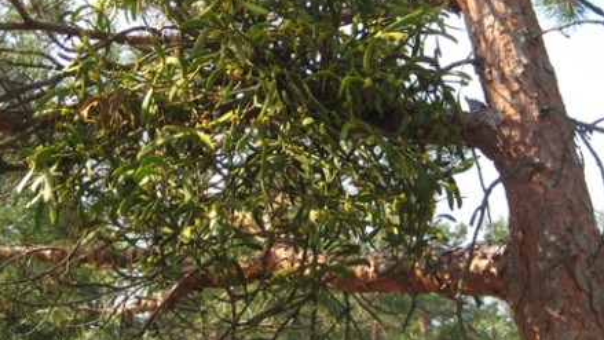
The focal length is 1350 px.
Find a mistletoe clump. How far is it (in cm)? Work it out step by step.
Position in the image: (256, 86)
Edges: (58, 90), (450, 94)
Apparent span = √((450 - 58)² + (94 - 90)²) = 392 px
Physical span ≈ 41.6 cm
Distance from the camera = focal length × physical span / apparent span = 1350 × 41.6 / 392 = 143.3 cm
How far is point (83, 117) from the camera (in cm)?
146.1
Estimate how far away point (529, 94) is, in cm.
160.5
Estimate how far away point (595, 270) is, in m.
1.50
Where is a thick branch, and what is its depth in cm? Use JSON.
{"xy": [284, 259], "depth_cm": 181.2}
